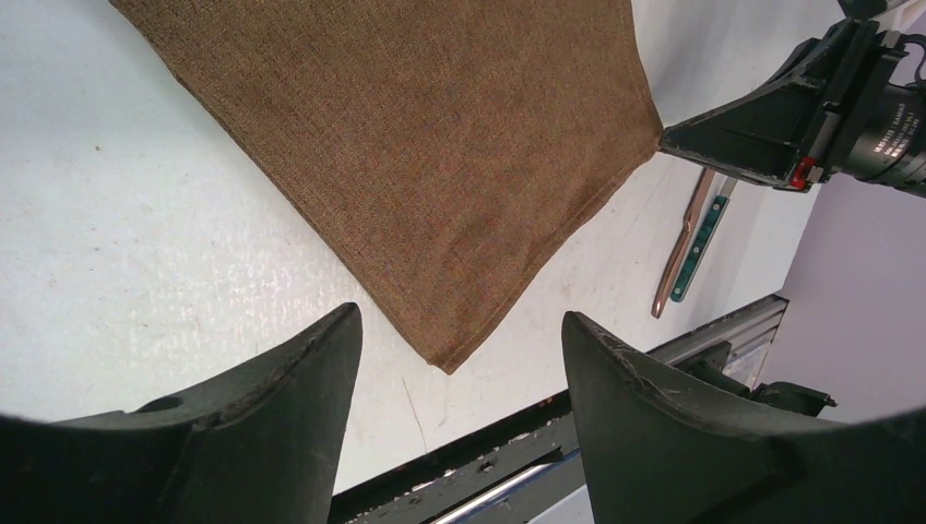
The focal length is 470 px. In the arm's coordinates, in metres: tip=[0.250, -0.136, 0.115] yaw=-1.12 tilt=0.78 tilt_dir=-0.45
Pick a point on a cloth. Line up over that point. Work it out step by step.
Cloth: pixel (444, 122)
Spot straight below the gripper: (334, 233)
Gap right in the picture ≈ 0.066 m
Gap up in the picture ≈ 0.045 m
Picture right, in the arm's axes = (cos(yaw), sin(yaw)) = (cos(-1.12), sin(-1.12)) = (0.436, -0.900)
Picture up, in the arm's axes = (-sin(yaw), cos(yaw)) = (0.900, 0.436)
Move = gap right × picture right + gap up × picture up = 0.066 × (0.436, -0.900) + 0.045 × (0.900, 0.436) = (0.069, -0.040) m
Goal = tip + move = (0.250, -0.136) + (0.069, -0.040) = (0.319, -0.176) m
Distance to move = √(0.069² + (-0.040)²) = 0.080 m
Lined up before the move (within 0.02 m)? 0.080 ≥ 0.02, so no
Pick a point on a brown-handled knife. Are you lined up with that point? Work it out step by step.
Brown-handled knife: pixel (689, 223)
Spot straight below the gripper: (334, 233)
Gap right in the picture ≈ 0.353 m
Gap up in the picture ≈ -0.076 m (as if seen from straight overhead; perspective puts the point's pixel above the landing spot)
Picture right, in the arm's axes = (cos(yaw), sin(yaw)) = (cos(-1.12), sin(-1.12)) = (0.436, -0.900)
Picture up, in the arm's axes = (-sin(yaw), cos(yaw)) = (0.900, 0.436)
Move = gap right × picture right + gap up × picture up = 0.353 × (0.436, -0.900) + (-0.076) × (0.900, 0.436) = (0.086, -0.351) m
Goal = tip + move = (0.250, -0.136) + (0.086, -0.351) = (0.336, -0.487) m
Distance to move = √(0.086² + (-0.351)²) = 0.361 m
Lined up (within 0.02 m)? 0.361 ≥ 0.02, so no
